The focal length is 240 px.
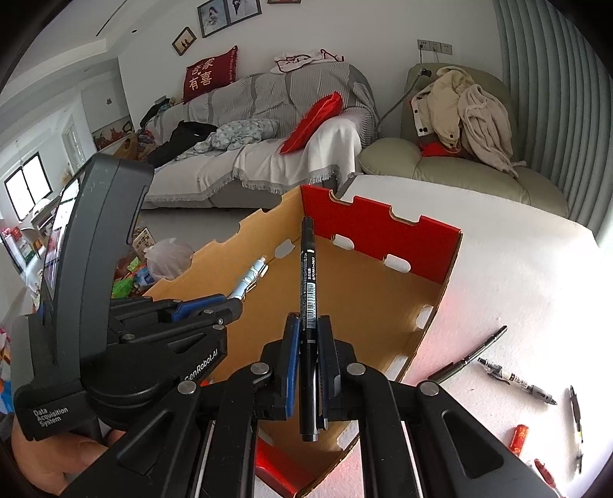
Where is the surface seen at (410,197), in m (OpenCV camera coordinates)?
(0.216, -0.139, 0.459)

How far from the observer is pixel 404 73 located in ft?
3.805

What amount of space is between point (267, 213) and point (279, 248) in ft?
0.214

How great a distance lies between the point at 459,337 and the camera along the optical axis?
223 mm

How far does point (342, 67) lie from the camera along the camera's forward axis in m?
1.176

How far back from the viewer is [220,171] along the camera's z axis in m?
1.208

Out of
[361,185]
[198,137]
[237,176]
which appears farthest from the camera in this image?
[198,137]

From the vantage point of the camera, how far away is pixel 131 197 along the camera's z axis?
0.203ft

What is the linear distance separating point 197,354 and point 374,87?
73.16 inches

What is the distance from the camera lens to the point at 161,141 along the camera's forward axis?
1.862 meters

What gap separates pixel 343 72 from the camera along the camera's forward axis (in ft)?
3.864

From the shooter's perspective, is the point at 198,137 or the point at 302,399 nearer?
the point at 302,399

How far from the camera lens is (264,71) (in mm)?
1424

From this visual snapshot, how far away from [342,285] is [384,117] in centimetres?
141.6

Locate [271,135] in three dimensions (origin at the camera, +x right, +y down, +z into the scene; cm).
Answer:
(-25.0, -83.9, 138.4)

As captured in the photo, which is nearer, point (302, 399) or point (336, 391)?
point (336, 391)

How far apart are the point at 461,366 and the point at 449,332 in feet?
0.158
